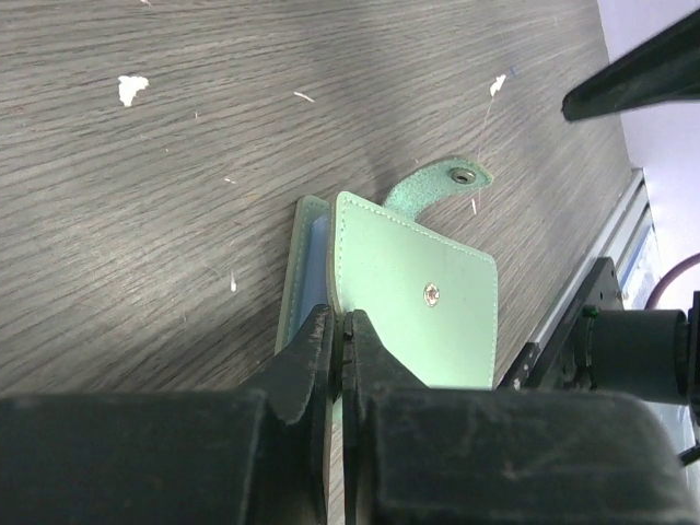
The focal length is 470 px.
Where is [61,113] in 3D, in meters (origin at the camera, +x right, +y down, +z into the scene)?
(-0.071, -0.037, 0.115)

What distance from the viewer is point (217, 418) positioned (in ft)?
0.109

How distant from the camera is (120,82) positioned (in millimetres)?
126

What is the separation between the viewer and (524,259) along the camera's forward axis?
0.301m

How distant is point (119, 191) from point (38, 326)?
0.128ft

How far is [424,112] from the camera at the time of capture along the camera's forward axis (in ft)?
0.759

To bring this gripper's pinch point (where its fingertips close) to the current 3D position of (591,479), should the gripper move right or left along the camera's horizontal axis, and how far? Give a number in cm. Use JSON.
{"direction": "right", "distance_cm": 2.0}

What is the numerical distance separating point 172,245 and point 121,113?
0.038 meters

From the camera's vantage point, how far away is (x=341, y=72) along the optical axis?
0.191 m

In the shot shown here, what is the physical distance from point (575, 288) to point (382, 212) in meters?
0.259

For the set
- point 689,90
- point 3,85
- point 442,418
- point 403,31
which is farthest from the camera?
point 403,31

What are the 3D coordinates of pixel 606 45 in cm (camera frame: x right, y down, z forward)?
(26.2, -22.2, 48.4)

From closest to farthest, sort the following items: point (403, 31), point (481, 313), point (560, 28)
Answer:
point (481, 313), point (403, 31), point (560, 28)

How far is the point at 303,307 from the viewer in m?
0.160

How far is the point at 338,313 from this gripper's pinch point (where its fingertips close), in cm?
0.8

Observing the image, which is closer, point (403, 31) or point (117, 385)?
point (117, 385)

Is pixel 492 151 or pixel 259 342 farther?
pixel 492 151

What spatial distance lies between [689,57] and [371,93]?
0.389 ft

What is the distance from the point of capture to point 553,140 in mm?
355

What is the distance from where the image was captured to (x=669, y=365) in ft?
0.948

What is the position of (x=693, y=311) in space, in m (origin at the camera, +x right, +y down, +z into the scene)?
(0.224, 0.032, 0.307)

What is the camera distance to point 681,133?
51.6cm

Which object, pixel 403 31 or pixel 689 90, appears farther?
pixel 403 31

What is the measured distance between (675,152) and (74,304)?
0.612 metres

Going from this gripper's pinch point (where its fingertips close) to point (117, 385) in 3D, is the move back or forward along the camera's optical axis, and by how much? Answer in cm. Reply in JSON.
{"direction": "back", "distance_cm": 2.9}

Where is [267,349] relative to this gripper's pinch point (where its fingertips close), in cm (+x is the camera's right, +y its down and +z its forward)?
(-2.2, 1.0, 0.5)

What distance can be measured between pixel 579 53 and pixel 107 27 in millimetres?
415
